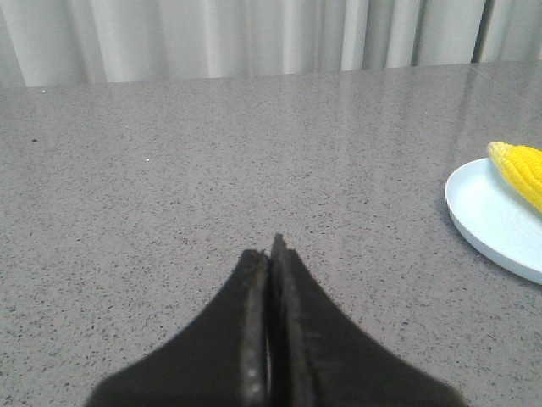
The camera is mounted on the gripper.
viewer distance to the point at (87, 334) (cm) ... 29
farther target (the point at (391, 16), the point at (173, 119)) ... point at (391, 16)
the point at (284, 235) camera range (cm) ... 37
